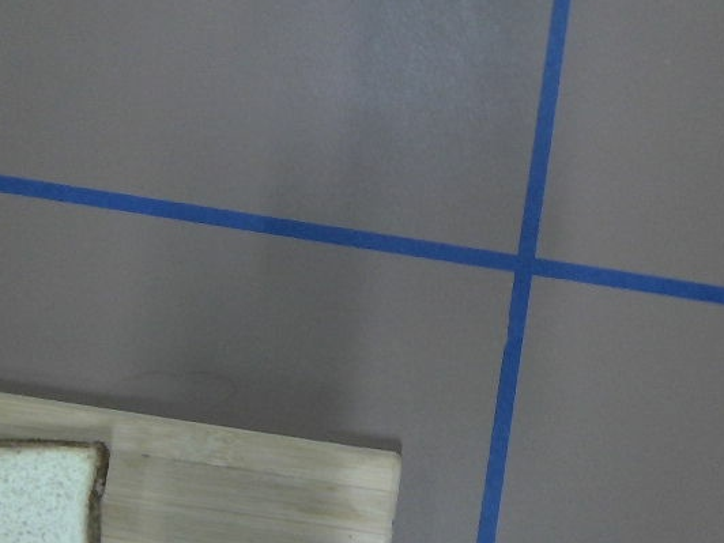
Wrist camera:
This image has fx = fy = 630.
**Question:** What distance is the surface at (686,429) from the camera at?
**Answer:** 0.35 m or so.

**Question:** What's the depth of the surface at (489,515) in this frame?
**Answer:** Approximately 0.35 m.

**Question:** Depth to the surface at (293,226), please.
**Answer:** Maybe 0.37 m.

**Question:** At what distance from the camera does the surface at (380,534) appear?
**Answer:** 0.33 m from the camera.

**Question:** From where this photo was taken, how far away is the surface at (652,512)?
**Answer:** I'd say 0.35 m.

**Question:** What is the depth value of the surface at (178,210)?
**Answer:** Maybe 0.37 m.

